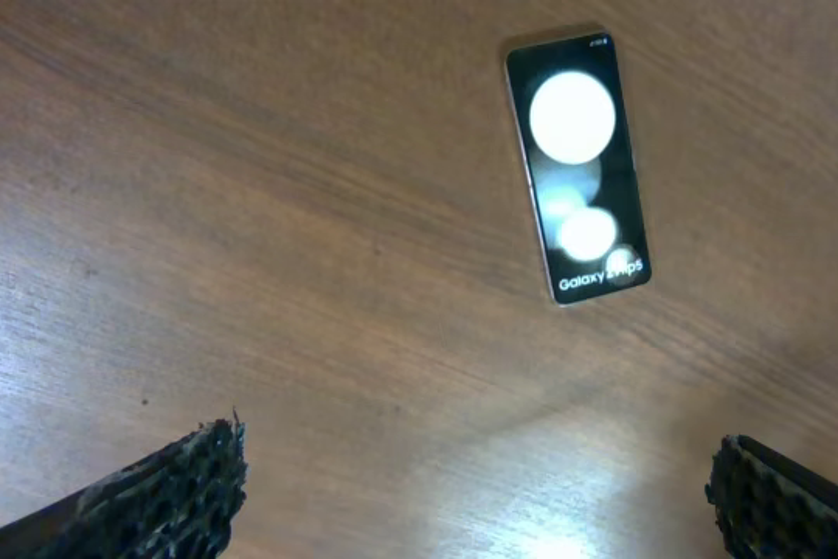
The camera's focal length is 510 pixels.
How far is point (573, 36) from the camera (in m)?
0.321
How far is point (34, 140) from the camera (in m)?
0.282
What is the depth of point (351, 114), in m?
0.307
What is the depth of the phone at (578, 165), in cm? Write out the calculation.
Real span ≈ 16.4 cm
Opposite edges: (557, 41), (600, 293)
Apparent span = √((600 − 557)² + (293 − 41)²) = 256 px
Distance from the camera = focal length × real span ÷ apparent span = 510 × 16.4 ÷ 256 = 32.7 cm
